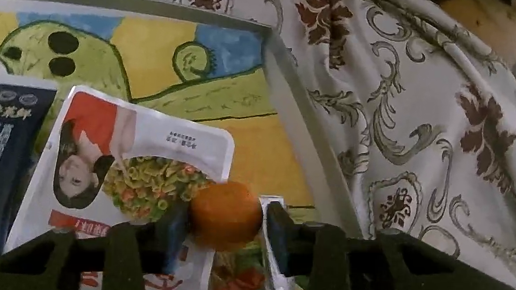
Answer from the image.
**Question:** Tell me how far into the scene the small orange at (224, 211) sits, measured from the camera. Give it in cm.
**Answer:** It's 13.3cm away.

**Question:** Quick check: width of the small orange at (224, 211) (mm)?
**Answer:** Around 28mm, I'd say.

